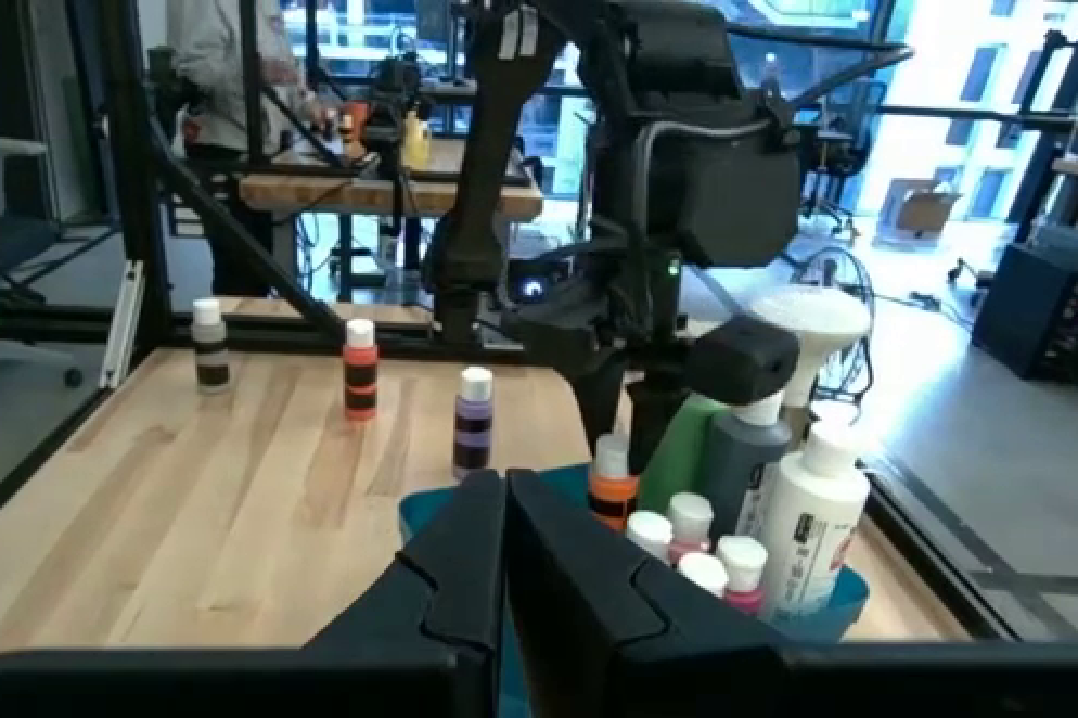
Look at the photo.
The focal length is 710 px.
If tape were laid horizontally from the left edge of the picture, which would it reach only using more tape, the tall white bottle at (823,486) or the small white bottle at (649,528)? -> the tall white bottle
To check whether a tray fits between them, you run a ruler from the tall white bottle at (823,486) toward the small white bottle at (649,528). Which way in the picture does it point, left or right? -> left
